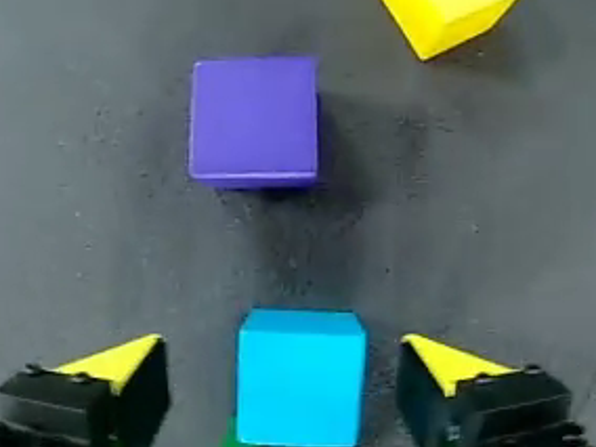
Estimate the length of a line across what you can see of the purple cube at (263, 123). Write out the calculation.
Real size ~ 3.0 cm
Edge pixels: (189, 123), (317, 123)
Size in the image = 317 - 189 = 128 px
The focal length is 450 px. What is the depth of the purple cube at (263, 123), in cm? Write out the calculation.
Distance from the camera = focal length * real size / size in the image = 450 * 3.0 / 128 = 10.5 cm
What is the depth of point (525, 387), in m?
0.07
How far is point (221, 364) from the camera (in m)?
0.12
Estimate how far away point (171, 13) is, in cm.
13.7
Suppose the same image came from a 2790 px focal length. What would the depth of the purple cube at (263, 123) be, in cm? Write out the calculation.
Distance from the camera = focal length * real size / size in the image = 2790 * 3.0 / 128 = 65.4 cm
